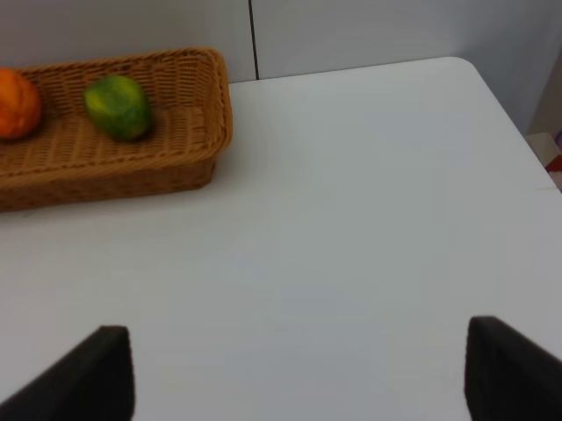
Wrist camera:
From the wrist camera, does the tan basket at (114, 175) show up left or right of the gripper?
left
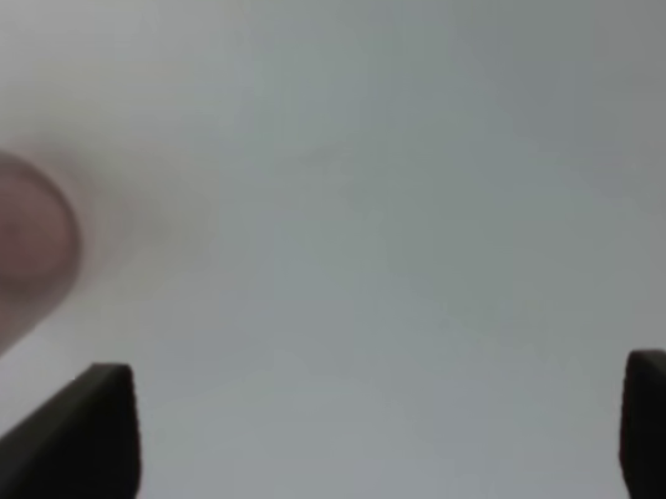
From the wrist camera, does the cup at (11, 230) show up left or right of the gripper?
left
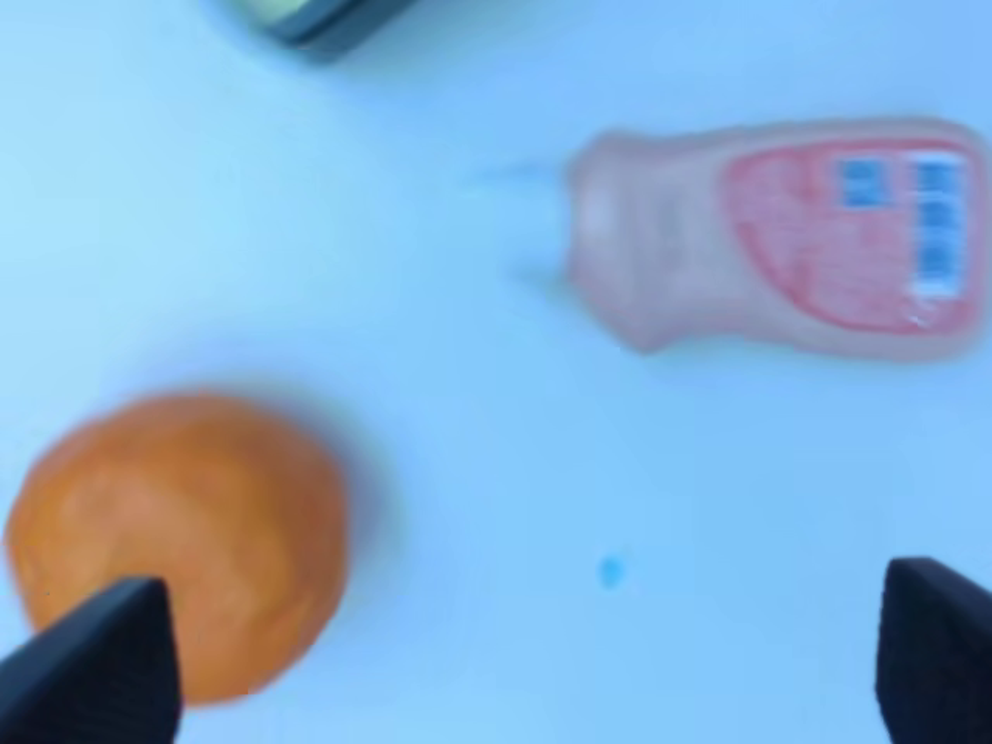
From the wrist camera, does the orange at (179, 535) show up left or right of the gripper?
left
